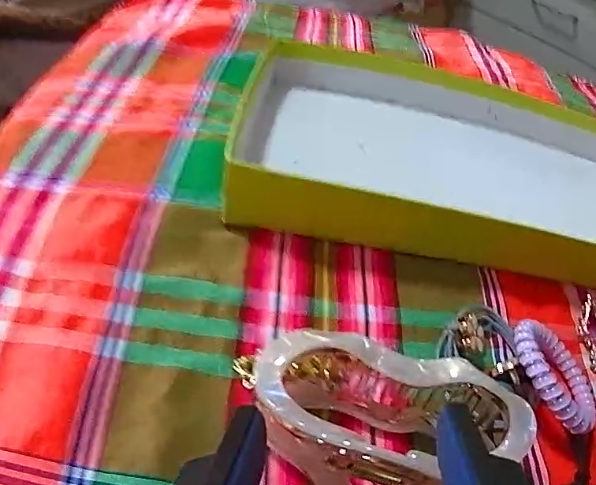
**The spot at x=54, y=337 is how far from the camera?**
Around 168mm.

**Does the camera see the spot at x=86, y=71 at a greater distance than the spot at x=212, y=379?**
Yes.

**Estimate depth: the spot at x=110, y=79.**
Around 304mm.

